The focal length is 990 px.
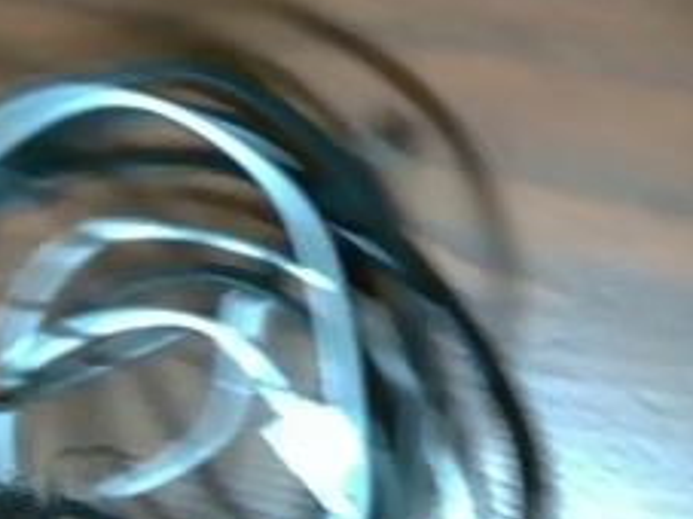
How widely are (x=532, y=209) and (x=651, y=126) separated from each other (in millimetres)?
30

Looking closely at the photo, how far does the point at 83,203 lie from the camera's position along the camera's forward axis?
0.842 ft

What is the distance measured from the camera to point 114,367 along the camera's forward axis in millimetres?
259

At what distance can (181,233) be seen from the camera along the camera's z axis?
0.804ft

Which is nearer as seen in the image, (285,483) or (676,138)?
(676,138)

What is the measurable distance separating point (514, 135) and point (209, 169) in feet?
0.248

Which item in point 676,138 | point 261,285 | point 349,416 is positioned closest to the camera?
point 676,138

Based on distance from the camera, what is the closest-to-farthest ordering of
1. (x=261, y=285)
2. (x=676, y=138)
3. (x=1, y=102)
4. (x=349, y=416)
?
(x=676, y=138)
(x=349, y=416)
(x=261, y=285)
(x=1, y=102)

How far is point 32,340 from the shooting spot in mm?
269

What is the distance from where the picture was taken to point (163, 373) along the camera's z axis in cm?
25.3

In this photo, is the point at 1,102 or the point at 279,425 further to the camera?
the point at 1,102

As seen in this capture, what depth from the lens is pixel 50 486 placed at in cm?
27.4

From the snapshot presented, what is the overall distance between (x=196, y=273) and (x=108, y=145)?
40 millimetres

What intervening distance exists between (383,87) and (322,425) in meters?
0.077

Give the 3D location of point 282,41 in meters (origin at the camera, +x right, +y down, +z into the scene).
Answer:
(-0.014, -0.050, 0.227)

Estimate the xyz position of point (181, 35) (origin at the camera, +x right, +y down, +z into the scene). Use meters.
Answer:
(-0.039, -0.053, 0.238)

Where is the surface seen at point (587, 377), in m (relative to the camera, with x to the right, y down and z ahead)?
(0.051, 0.025, 0.207)

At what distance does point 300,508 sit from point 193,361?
0.145ft

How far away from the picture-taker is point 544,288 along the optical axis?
0.682 ft

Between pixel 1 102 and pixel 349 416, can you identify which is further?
pixel 1 102

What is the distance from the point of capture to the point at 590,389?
20.7 cm

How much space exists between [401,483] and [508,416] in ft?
0.099

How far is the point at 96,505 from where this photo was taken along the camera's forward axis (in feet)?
0.880
